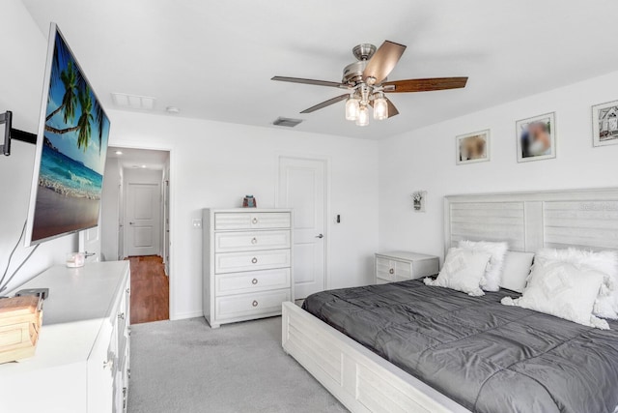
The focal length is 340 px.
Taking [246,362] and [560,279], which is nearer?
[560,279]

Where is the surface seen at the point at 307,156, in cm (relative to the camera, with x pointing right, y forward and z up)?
(-2, 475, 71)

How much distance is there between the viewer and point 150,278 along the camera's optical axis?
6.43m

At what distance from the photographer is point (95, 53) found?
2348mm

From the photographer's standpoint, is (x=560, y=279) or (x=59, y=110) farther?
(x=560, y=279)

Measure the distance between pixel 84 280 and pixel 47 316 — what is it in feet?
2.02

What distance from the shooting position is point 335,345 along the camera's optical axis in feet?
7.58

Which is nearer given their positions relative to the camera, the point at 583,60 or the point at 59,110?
the point at 59,110

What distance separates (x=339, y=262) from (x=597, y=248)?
2.99 meters

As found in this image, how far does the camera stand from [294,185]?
4711mm

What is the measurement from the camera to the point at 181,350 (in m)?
3.10

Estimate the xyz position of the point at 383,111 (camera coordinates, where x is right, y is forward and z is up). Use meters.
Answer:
(0.46, 2.09, 0.59)

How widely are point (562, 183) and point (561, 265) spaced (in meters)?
0.93

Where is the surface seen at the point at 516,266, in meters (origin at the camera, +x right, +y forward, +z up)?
(1.87, 3.05, -0.54)

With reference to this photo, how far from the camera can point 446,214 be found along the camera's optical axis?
159 inches

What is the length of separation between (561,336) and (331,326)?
1.43 m

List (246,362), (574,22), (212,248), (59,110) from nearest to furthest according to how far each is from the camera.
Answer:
(59,110) → (574,22) → (246,362) → (212,248)

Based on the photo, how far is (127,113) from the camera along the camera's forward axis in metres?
3.71

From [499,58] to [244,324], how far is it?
3458 mm

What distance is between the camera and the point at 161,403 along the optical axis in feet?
7.43

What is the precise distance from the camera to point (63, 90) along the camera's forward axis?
1.25 meters

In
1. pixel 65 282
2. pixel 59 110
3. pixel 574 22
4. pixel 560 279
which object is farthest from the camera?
pixel 560 279

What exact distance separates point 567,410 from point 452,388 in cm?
44
